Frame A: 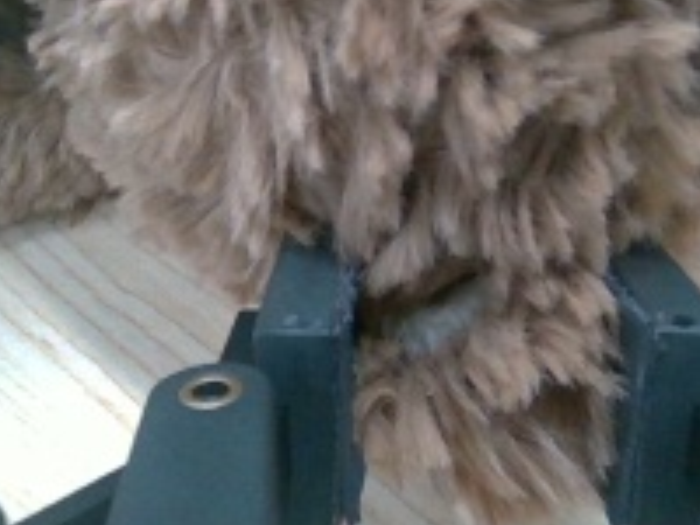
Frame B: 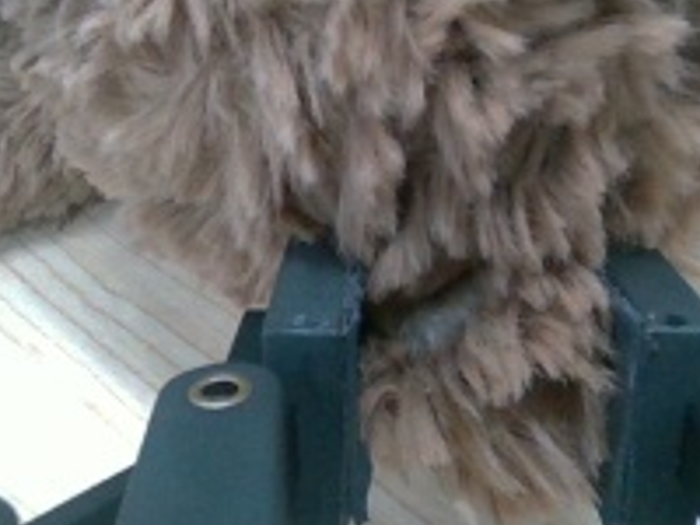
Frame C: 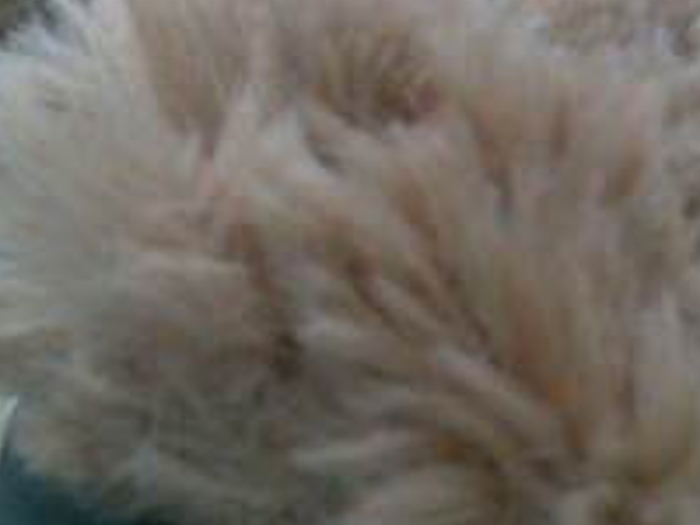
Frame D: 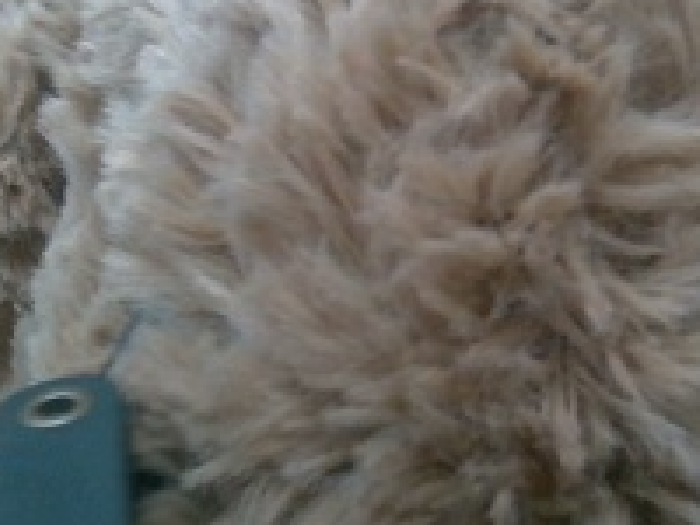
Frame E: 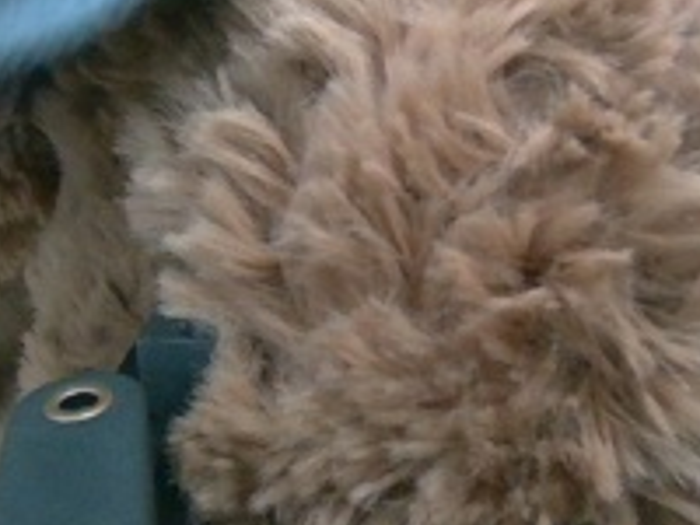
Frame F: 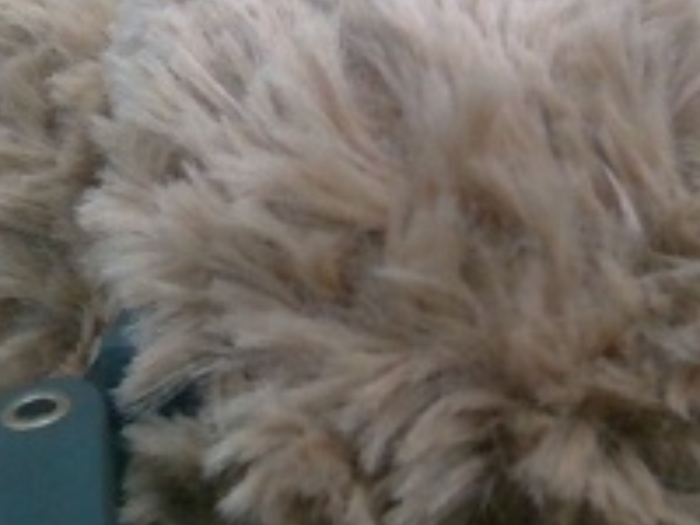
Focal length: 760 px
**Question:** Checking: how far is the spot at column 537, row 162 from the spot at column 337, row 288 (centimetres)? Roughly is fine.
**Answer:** 2 centimeters

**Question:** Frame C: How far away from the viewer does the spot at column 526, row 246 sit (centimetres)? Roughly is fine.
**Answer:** That's 6 centimeters.

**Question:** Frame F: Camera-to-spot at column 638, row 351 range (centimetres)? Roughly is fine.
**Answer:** Close to 6 centimeters.

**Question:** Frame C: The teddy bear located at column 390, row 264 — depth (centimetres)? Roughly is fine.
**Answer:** About 6 centimeters from the camera.

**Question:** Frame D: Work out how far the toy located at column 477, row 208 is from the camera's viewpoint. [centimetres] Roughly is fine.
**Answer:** It's about 7 centimeters away.

